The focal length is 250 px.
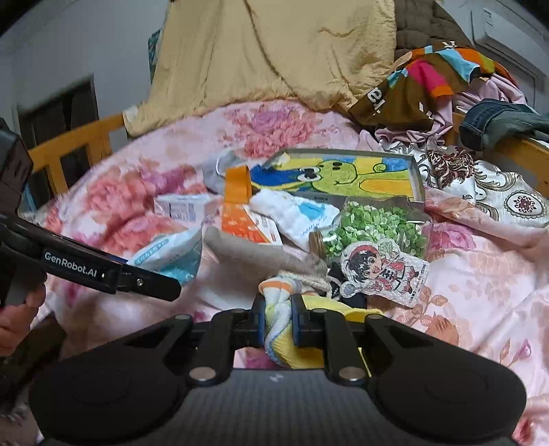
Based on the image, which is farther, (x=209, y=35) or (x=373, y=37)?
(x=209, y=35)

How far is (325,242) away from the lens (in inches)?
12.41

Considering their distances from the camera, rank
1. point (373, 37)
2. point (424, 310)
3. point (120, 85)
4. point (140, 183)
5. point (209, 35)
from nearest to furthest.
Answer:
point (424, 310) < point (140, 183) < point (373, 37) < point (209, 35) < point (120, 85)

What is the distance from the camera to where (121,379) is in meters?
0.046

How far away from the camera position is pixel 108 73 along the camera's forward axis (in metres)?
1.106

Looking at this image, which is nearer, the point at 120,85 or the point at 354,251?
the point at 354,251

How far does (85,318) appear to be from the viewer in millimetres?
223

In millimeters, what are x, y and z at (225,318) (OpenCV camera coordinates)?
(-19, 30, 89)

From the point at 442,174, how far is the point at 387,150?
0.283 metres

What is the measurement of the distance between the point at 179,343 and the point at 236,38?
1.255 meters

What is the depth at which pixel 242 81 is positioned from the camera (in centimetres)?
87.7

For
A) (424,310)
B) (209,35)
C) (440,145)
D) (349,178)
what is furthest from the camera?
(209,35)

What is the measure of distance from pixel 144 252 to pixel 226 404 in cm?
16.0

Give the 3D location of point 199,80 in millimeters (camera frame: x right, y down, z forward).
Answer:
(-342, -698, 932)

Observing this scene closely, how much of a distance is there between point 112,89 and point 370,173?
1.636 metres

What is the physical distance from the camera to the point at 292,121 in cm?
81.7

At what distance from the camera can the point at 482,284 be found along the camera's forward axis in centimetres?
22.8

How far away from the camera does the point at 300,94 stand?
2.721ft

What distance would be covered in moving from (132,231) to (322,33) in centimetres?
116.6

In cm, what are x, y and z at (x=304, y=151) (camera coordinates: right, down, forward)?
(7.2, -22.8, 64.4)

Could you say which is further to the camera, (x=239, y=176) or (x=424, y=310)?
(x=239, y=176)

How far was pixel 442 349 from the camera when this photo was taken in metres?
0.058

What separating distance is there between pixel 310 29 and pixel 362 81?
446mm
